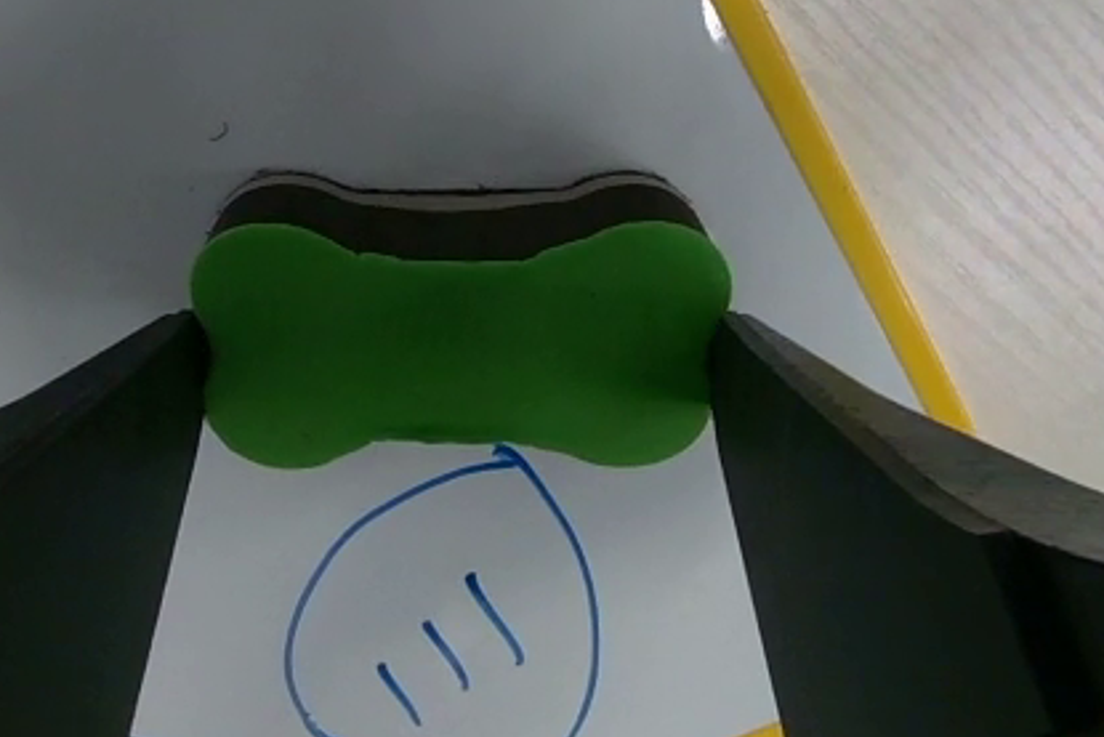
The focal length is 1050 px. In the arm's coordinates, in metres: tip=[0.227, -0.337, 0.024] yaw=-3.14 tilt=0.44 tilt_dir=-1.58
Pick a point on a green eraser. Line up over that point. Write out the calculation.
Green eraser: at (528, 317)
Spot straight below the gripper: (454, 333)
Offset right in the image ≈ 0.010 m
Offset up in the image ≈ 0.006 m
Image right, in the arm's axes = (cos(yaw), sin(yaw)) = (cos(-3.14), sin(-3.14)) = (-1.000, -0.002)
Image up, in the arm's axes = (-sin(yaw), cos(yaw)) = (0.002, -1.000)
Move = offset right × image right + offset up × image up = 0.010 × (-1.000, -0.002) + 0.006 × (0.002, -1.000) = (-0.010, -0.006) m
New position = tip + move = (0.227, -0.337) + (-0.010, -0.006) = (0.217, -0.343) m
Length of the move = √((-0.010)² + (-0.006)²) = 0.012 m
Lined up before the move (within 0.02 m)? 0.012 < 0.02, so yes
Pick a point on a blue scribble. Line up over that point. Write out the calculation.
Blue scribble: at (474, 584)
Spot straight below the gripper: (454, 333)
Offset right in the image ≈ 0.003 m
Offset up in the image ≈ -0.062 m
Image right, in the arm's axes = (cos(yaw), sin(yaw)) = (cos(-3.14), sin(-3.14)) = (-1.000, -0.002)
Image up, in the arm's axes = (-sin(yaw), cos(yaw)) = (0.002, -1.000)
Move = offset right × image right + offset up × image up = 0.003 × (-1.000, -0.002) + (-0.062) × (0.002, -1.000) = (-0.003, 0.062) m
New position = tip + move = (0.227, -0.337) + (-0.003, 0.062) = (0.224, -0.275) m
Length of the move = √((-0.003)² + 0.062²) = 0.062 m
Lined up before the move (within 0.02 m)? 0.062 ≥ 0.02, so no
